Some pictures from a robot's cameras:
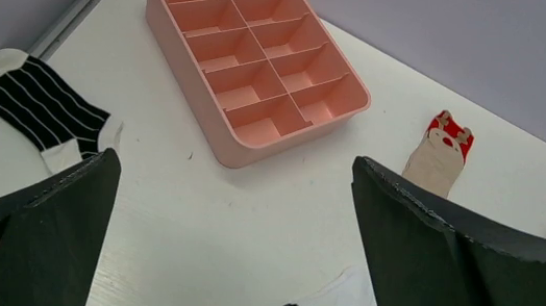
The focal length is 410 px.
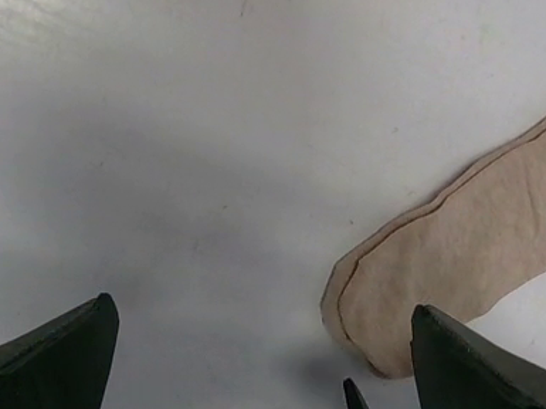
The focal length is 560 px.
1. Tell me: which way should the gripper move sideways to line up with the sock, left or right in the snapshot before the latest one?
left
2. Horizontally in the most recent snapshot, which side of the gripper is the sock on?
right
